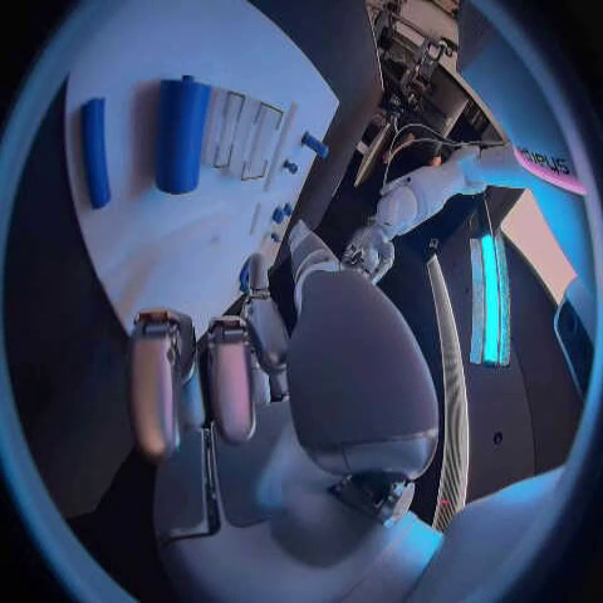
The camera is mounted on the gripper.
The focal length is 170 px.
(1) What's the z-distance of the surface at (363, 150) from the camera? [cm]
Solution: 127.7 cm or so.
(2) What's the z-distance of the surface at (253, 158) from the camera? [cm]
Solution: 15.1 cm or so.
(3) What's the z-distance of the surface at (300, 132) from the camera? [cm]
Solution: 20.6 cm or so.
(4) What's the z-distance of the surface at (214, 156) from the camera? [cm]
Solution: 11.4 cm or so.
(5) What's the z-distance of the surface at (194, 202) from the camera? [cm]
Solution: 13.5 cm or so.
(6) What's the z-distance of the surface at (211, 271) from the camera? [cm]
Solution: 23.1 cm or so.
